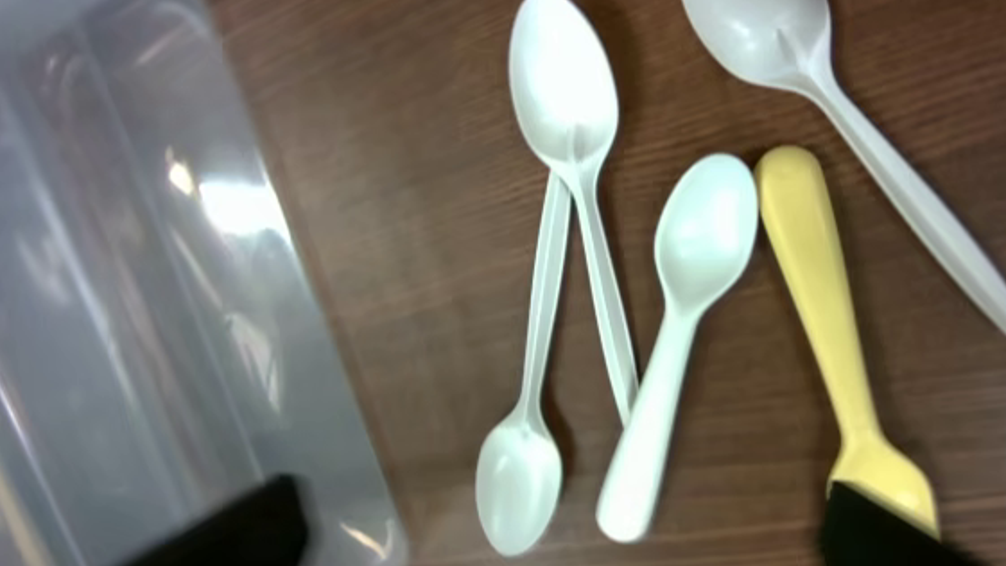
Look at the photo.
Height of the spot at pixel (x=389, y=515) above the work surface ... 0 mm
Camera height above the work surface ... 216 mm
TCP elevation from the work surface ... 135 mm
